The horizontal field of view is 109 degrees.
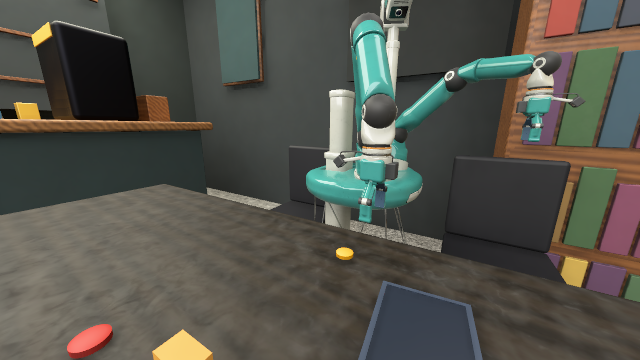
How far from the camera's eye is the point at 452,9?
1.774 metres

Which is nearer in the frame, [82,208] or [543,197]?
[82,208]

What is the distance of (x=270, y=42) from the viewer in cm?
278.2

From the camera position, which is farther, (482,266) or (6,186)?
(6,186)

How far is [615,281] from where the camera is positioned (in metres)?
1.050

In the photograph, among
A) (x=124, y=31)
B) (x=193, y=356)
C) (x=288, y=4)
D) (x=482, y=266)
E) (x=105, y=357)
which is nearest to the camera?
(x=193, y=356)

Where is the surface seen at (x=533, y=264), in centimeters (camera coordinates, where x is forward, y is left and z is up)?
(100.5, -93.2, -36.9)

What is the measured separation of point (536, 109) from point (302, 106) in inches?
90.21

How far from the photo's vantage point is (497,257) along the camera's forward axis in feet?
3.469

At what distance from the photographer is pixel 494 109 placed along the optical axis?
1822 mm

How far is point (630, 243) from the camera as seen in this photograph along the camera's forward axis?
3.294 feet

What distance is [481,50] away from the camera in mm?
1732

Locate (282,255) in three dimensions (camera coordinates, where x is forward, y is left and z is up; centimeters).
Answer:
(53.5, 8.7, -17.5)

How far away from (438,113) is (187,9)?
3.851 m

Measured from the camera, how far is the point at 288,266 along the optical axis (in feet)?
1.617

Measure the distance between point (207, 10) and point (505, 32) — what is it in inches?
139.72

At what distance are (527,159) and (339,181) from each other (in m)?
0.898

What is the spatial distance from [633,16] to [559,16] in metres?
0.219

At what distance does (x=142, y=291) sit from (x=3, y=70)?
3210 mm

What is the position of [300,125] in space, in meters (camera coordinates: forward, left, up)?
(2.791, 0.237, 0.661)

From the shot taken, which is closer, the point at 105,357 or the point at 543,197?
the point at 105,357

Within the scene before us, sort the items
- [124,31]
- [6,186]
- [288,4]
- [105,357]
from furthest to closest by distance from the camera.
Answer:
[124,31] → [288,4] → [6,186] → [105,357]

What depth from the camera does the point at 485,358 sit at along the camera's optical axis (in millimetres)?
299
